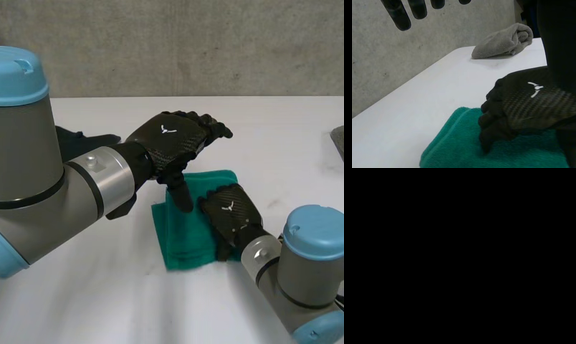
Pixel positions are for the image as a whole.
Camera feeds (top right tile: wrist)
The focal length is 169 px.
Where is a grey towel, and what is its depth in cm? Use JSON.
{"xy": [503, 40], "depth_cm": 58.4}
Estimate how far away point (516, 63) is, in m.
0.550
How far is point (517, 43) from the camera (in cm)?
59.5
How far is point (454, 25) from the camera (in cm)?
98.7
